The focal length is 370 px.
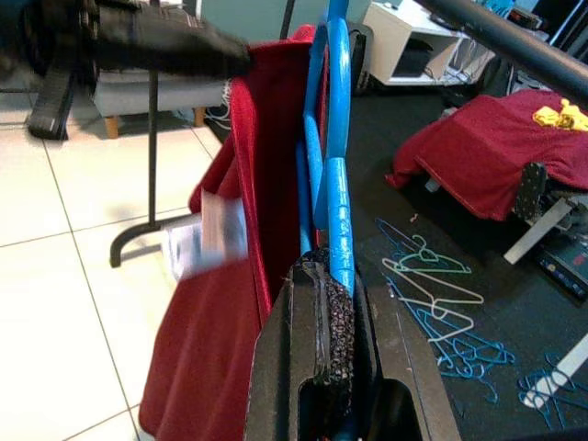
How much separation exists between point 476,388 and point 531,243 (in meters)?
0.64

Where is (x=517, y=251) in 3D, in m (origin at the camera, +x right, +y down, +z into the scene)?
(0.849, 0.135, 1.418)

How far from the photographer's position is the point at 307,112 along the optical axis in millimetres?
157

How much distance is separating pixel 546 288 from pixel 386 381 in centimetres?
163.4

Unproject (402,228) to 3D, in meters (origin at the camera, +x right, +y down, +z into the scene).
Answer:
(0.416, 0.048, 1.434)

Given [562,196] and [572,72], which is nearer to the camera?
[572,72]

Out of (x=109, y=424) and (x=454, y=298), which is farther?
(x=454, y=298)

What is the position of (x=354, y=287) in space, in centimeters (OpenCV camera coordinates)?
(1.3, 1.6, 8.2)

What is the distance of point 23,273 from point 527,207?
1407mm

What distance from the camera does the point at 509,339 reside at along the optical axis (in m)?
1.17

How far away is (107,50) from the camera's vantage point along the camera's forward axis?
0.18 m

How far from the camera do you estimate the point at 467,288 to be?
1290 mm

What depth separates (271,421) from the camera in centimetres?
6.3

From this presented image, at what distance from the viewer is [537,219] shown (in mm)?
1387

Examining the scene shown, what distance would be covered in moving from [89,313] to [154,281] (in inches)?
6.74

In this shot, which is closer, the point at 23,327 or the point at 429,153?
the point at 23,327

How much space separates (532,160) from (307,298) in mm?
1368

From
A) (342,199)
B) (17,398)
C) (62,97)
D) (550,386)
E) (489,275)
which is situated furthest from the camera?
(489,275)

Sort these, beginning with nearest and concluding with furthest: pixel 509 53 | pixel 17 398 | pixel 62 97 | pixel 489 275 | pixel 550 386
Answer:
pixel 62 97 → pixel 509 53 → pixel 17 398 → pixel 550 386 → pixel 489 275

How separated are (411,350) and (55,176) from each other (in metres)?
1.39

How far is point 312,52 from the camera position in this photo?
0.16 m

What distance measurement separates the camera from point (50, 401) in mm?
774

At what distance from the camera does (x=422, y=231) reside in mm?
1444
